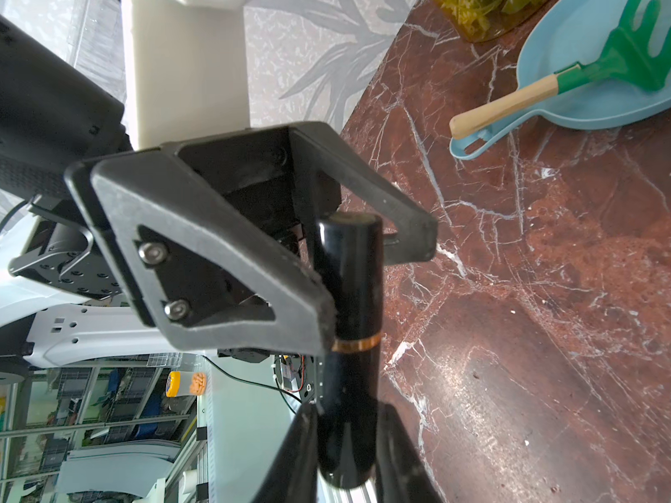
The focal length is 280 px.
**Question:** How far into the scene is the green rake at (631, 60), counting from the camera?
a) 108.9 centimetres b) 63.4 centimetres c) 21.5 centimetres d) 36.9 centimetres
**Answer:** c) 21.5 centimetres

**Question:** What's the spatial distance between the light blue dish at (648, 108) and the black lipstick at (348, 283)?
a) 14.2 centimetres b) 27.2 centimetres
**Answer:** b) 27.2 centimetres

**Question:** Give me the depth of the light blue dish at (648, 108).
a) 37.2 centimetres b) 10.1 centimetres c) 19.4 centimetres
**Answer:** c) 19.4 centimetres

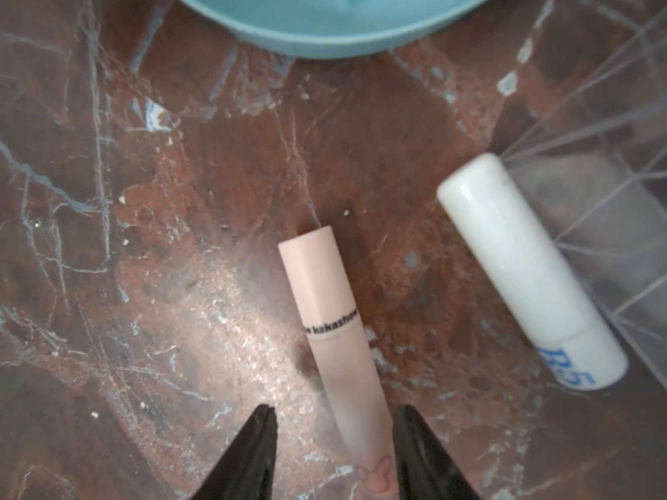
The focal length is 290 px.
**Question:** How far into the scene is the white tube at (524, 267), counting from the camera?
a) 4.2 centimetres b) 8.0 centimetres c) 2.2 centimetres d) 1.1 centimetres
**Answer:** b) 8.0 centimetres

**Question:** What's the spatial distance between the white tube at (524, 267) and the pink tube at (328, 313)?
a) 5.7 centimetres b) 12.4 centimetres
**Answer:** a) 5.7 centimetres

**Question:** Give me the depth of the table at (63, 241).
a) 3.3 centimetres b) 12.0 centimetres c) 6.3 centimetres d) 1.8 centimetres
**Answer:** b) 12.0 centimetres

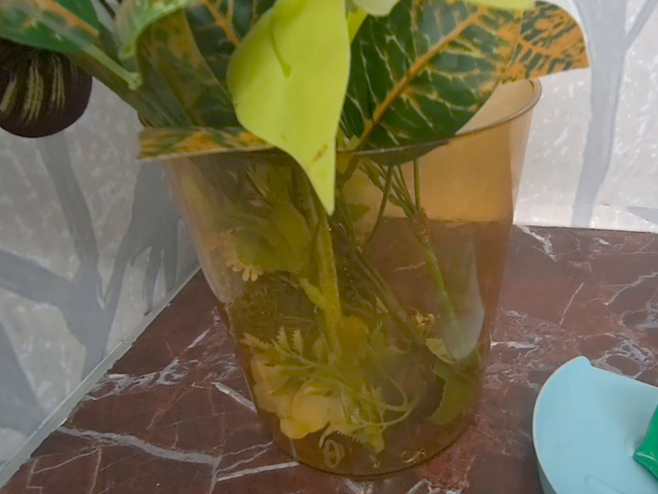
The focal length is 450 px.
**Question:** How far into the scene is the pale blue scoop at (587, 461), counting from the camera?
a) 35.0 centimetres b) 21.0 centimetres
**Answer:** b) 21.0 centimetres

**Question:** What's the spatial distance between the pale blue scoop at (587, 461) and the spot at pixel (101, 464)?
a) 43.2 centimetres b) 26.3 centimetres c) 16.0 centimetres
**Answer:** b) 26.3 centimetres

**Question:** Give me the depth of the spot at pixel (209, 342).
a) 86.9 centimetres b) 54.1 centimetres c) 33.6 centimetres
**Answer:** c) 33.6 centimetres

